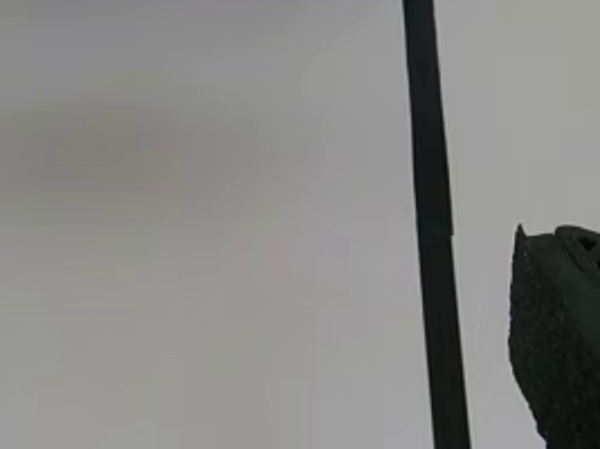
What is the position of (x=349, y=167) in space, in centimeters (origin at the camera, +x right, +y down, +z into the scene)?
(2.7, -3.2, 48.5)

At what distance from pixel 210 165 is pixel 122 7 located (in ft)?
0.385

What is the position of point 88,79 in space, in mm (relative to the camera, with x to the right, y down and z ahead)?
(-120, -82, 496)

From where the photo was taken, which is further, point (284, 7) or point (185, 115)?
point (284, 7)

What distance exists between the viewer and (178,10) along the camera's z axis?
519 millimetres

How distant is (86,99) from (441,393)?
249mm

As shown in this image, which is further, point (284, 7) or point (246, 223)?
point (284, 7)

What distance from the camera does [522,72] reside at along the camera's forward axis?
0.517 m

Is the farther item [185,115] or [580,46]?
[580,46]

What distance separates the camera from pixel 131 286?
0.449m

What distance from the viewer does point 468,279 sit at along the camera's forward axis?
46.3 cm

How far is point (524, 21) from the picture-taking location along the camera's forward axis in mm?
532

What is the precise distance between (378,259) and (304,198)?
5.1 centimetres

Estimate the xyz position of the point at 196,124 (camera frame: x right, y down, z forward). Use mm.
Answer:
(-58, -56, 489)

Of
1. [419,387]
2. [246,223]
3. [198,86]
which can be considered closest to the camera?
[419,387]

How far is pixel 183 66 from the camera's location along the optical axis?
1.651 feet

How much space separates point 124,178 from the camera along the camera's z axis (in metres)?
0.473

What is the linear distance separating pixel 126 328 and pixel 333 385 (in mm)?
106

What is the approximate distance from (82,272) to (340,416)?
14.9 cm

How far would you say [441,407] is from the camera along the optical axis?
1.427ft

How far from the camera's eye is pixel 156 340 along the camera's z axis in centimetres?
43.8

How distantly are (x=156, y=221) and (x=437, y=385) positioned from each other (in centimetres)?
16.6

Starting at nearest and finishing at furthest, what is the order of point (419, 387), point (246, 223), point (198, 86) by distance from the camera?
1. point (419, 387)
2. point (246, 223)
3. point (198, 86)
